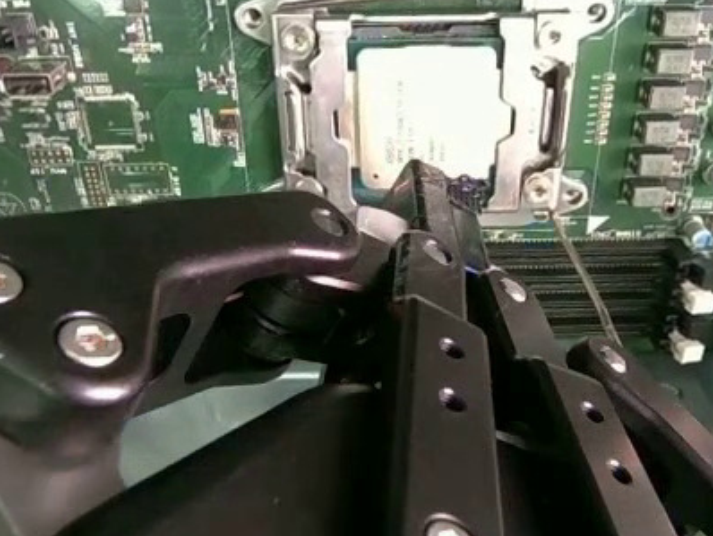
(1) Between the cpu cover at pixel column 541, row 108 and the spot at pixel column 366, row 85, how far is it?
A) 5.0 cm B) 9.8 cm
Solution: A
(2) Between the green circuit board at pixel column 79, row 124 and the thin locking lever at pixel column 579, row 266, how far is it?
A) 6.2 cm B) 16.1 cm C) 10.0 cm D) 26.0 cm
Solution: B
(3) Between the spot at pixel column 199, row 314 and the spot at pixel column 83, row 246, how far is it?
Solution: 1.8 cm
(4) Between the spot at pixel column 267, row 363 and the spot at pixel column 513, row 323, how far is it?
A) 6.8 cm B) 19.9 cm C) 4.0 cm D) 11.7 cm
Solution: C
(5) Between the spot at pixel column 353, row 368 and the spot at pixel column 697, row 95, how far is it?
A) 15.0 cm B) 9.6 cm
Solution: A
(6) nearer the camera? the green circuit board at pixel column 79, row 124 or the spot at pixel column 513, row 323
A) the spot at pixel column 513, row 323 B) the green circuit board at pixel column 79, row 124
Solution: A
